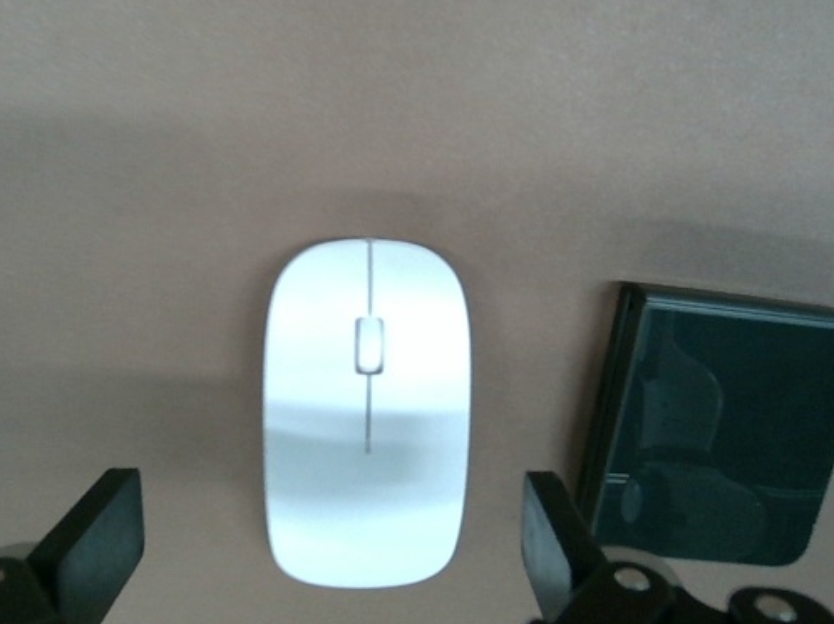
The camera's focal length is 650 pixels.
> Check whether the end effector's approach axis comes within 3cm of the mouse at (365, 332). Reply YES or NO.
NO
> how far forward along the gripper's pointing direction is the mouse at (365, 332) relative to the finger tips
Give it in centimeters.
Along the gripper's pointing direction, the mouse at (365, 332) lies ahead of the fingertips by 1cm.
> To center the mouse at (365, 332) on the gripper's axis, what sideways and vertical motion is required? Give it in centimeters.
To center the mouse at (365, 332) on the tool axis, the gripper moves 1cm right and 4cm up.
